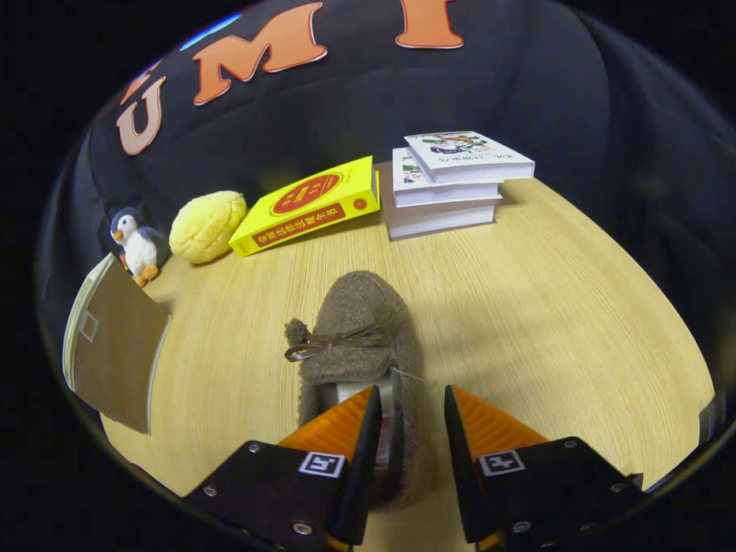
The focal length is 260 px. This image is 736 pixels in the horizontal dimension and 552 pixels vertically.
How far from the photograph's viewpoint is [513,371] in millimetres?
174

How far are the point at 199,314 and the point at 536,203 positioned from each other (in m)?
0.577

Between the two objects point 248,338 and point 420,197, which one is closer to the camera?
point 248,338

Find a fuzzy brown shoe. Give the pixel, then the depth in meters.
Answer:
[363,339], 0.164 meters

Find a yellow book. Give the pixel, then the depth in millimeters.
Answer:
[308, 207], 368 millimeters

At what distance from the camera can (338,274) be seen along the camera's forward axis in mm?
322

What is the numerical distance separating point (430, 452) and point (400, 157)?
1.669 feet

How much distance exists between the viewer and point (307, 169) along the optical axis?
589 millimetres

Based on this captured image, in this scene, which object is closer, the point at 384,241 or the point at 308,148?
the point at 384,241

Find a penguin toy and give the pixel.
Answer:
(136, 244)

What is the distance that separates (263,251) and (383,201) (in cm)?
21.9

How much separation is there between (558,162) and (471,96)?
32.2 cm

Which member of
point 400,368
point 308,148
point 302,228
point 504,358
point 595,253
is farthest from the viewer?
point 308,148

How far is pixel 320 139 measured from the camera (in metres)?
0.531

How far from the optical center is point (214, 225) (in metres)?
0.392

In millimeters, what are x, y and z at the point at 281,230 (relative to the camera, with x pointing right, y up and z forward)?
(-137, 81, 384)

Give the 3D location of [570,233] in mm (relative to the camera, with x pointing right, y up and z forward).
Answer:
(275, 74, 273)

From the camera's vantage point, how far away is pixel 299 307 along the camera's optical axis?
29.5cm

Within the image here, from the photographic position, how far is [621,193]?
1.331 ft

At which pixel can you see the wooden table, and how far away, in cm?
(548, 323), 19.4 cm

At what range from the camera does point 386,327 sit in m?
0.173
